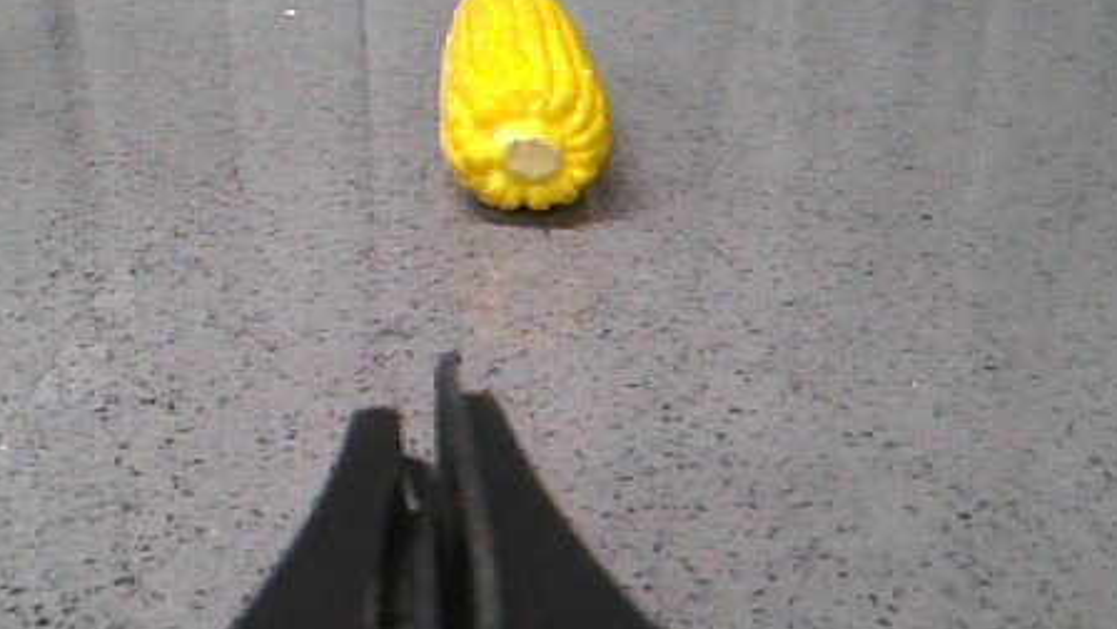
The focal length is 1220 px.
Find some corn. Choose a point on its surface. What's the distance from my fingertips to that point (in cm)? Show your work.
Where the fingertips would meet: at (437, 497), depth ≈ 11.7 cm
Corn: at (522, 91), depth ≈ 36.2 cm
Ahead = object depth - fingertip depth = 36.2 - 11.7 = 24.5 cm
Right of the fingertips ≈ 3.1 cm
Down from the fingertips ≈ -5.2 cm
Total distance = √(ahead² + right² + down²) = √(24.5² + 3.1² + (-5.2)²) = 25.2 cm
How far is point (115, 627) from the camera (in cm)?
22.8
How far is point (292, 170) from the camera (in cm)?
41.8
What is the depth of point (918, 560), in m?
0.237
